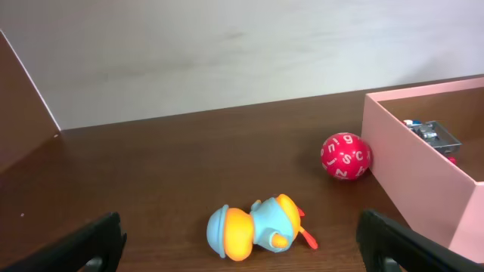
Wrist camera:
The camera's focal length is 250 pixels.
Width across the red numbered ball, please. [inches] 2.5 inches
